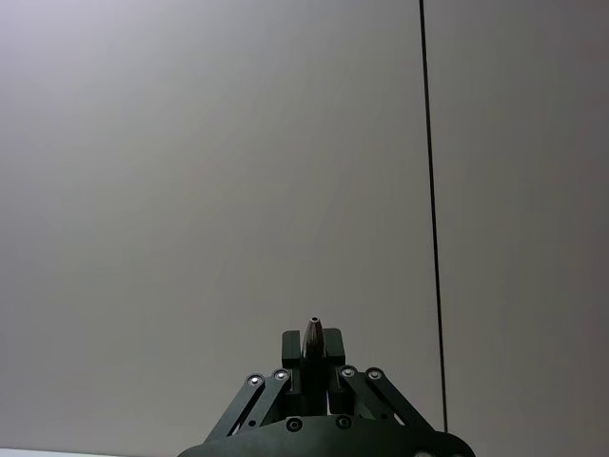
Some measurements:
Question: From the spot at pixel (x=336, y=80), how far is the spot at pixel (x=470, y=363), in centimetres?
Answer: 37.8 centimetres

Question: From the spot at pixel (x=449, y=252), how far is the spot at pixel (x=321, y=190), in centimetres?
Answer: 17.0 centimetres

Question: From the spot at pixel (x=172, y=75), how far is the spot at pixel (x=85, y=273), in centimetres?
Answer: 32.4 centimetres

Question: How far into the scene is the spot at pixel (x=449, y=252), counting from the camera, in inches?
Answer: 17.3 inches

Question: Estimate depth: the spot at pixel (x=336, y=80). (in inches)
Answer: 17.2 inches

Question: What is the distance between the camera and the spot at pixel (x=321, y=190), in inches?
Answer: 18.3 inches

